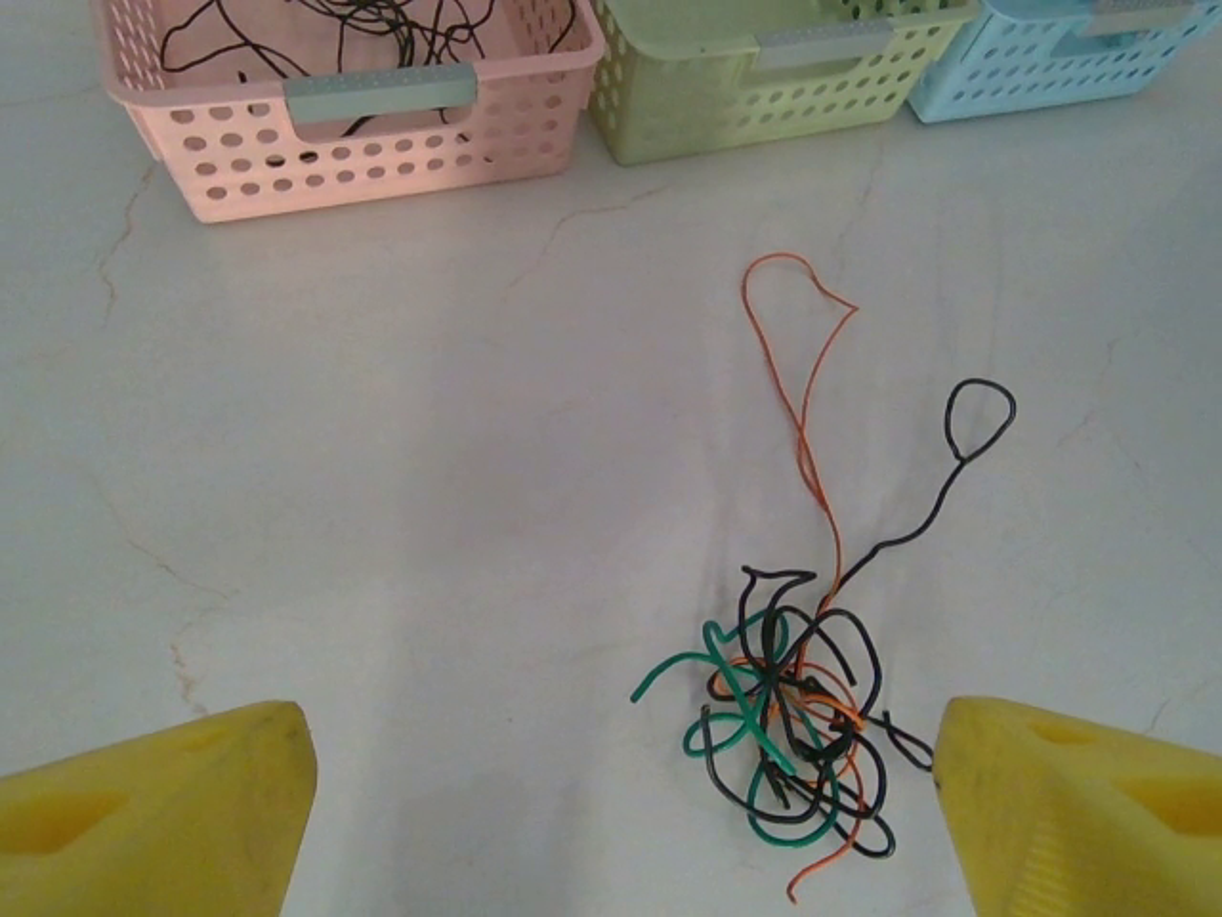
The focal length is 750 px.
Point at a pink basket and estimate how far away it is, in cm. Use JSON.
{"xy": [249, 148], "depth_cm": 32.6}
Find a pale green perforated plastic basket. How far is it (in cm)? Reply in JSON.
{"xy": [697, 75], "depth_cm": 36.7}
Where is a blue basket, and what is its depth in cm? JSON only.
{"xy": [1033, 52], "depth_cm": 43.7}
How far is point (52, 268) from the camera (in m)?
0.345
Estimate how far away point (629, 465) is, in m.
0.350
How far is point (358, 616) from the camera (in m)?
0.304
